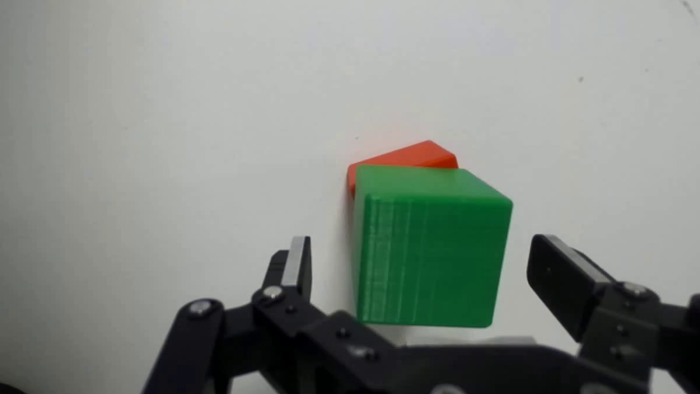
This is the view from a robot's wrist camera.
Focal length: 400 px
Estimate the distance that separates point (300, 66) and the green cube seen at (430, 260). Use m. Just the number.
0.130
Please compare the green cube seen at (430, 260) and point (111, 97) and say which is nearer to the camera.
green cube seen at (430, 260)
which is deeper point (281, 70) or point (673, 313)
point (281, 70)
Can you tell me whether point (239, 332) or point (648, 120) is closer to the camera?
point (239, 332)
